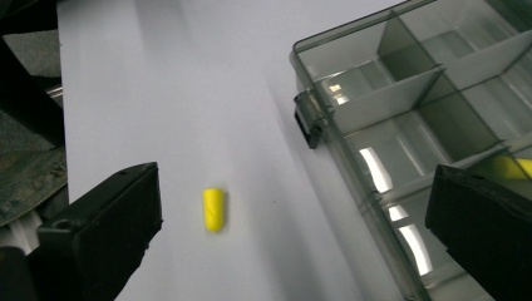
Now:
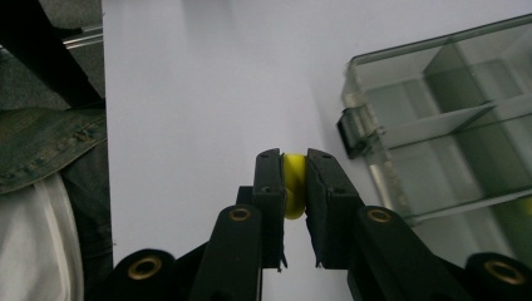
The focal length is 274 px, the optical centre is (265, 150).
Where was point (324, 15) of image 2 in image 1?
[275, 15]
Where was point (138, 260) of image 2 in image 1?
on the gripper
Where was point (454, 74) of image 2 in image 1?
[403, 46]
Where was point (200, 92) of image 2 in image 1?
[157, 105]
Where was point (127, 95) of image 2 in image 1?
[86, 119]
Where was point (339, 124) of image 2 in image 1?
[295, 114]
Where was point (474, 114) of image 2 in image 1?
[428, 81]
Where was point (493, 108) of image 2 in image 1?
[445, 71]
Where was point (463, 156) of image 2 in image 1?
[430, 129]
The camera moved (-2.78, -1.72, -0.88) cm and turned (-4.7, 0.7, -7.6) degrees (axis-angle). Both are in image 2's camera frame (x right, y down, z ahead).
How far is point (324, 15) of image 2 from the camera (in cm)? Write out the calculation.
Match in image 1: (275, 15)
Lens distortion: small
Without the rotation = (275, 15) rotated by (4.7, -0.7, 7.6) degrees = (292, -12)
Disparity in x = 292 - 324 = -32 px
Pixels from centre = 292 - 265 = 27 px
Depth = (focal length × move right - pixels from centre × move ahead) / disparity = (274 × (-2.78) - 27 × (-0.88)) / (-32) = (-761.72 - (-23.76)) / (-32) = -737.96 / (-32) = 23.1 cm
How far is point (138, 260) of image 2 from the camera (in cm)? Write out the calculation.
Match in image 1: it moves with the camera, so can't triangulate
Estimated depth ≈ 5.6 cm
